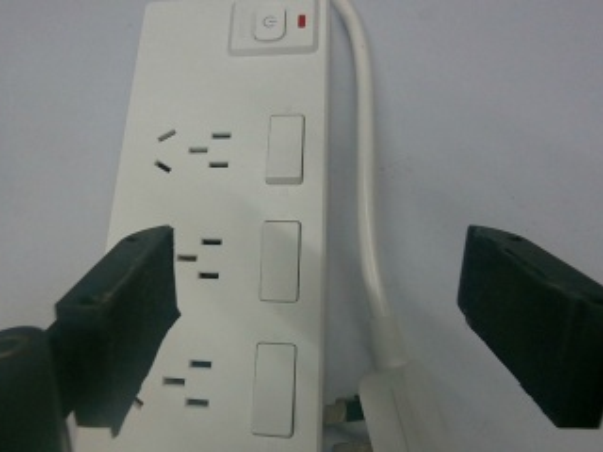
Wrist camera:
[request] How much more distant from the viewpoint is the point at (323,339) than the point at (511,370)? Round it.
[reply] 6cm
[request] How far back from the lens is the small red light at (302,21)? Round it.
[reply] 17cm
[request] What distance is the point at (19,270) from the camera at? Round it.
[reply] 18cm
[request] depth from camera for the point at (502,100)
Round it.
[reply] 18cm
